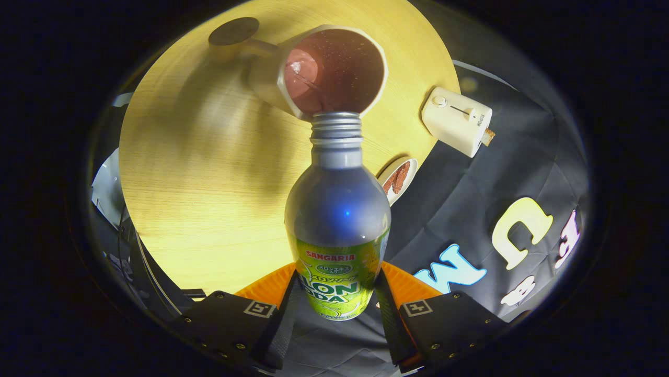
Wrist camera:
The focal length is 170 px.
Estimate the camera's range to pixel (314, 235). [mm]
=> ~82 mm.
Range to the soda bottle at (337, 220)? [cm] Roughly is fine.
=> ~8 cm.
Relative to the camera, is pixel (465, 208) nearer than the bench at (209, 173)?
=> Nope.
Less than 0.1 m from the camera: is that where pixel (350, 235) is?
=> Yep.
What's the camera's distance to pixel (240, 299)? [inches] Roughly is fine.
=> ~3 in.
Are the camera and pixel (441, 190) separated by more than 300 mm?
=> Yep.
